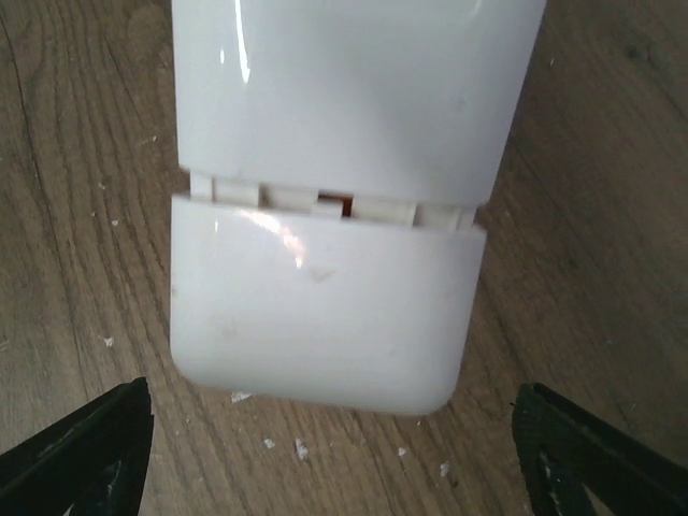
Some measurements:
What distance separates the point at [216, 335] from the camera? 7cm
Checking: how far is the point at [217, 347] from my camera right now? 7cm
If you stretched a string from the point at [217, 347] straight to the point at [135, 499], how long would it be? 5cm
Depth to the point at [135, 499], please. 9cm
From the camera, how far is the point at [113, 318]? 23cm
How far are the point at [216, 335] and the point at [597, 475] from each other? 7cm
